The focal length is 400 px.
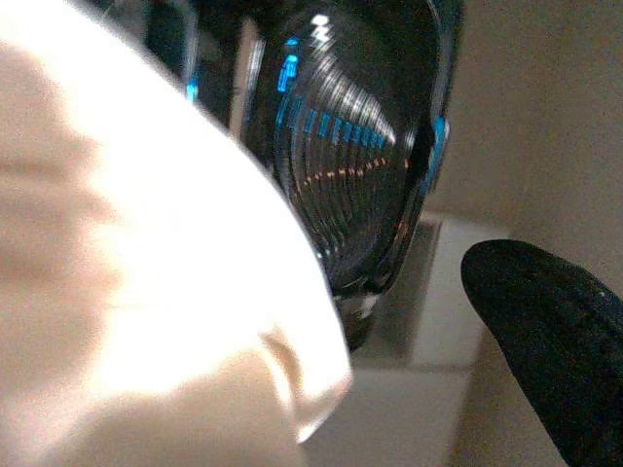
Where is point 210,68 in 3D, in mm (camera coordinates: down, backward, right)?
(-168, -415, -106)

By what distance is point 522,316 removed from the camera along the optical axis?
0.07m

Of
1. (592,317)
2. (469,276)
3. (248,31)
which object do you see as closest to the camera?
(592,317)

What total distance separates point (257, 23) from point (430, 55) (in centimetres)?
23.1

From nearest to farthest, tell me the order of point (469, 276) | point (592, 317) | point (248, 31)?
point (592, 317)
point (469, 276)
point (248, 31)

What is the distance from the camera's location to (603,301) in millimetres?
67

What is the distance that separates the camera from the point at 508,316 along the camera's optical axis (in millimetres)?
78

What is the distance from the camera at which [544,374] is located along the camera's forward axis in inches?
2.85

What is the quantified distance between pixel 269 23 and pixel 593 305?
16.67 inches

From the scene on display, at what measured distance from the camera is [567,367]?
6.7 cm

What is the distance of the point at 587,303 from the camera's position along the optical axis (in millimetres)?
66

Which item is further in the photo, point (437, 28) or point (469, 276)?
point (437, 28)

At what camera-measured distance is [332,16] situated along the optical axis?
1.429 ft

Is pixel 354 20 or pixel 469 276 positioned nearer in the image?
pixel 469 276

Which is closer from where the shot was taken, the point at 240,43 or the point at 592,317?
the point at 592,317

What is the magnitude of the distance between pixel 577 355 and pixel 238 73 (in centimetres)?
42.0

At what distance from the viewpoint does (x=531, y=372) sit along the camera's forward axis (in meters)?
0.07

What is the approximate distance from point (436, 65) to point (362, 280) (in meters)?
0.31

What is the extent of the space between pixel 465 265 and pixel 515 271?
0.046 feet

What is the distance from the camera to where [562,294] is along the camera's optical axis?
0.07m

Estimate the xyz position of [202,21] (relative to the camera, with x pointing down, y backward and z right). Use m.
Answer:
(-0.210, -0.400, -0.110)

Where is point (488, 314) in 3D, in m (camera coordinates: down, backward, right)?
(0.019, -0.084, 0.038)

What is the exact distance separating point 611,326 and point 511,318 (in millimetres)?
17
